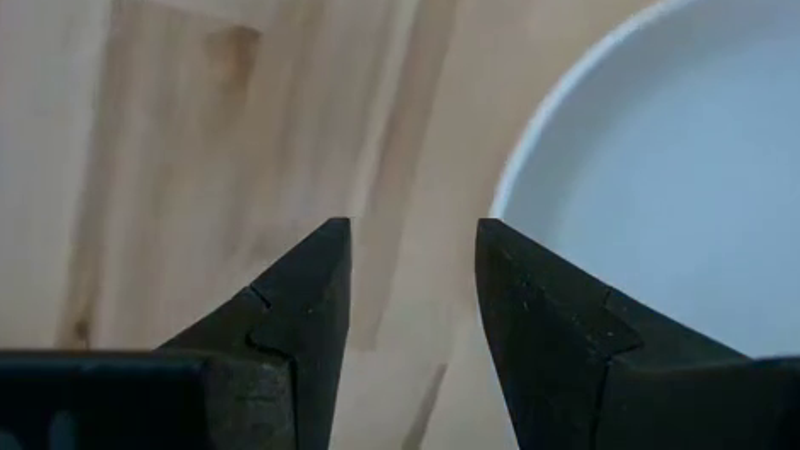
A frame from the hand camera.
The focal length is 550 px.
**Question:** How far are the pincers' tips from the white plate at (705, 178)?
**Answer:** Something like 5.4in.

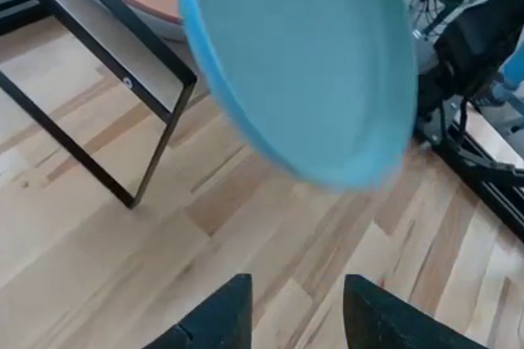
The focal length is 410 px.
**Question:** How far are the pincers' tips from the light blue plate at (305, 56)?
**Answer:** Something like 6.8in.

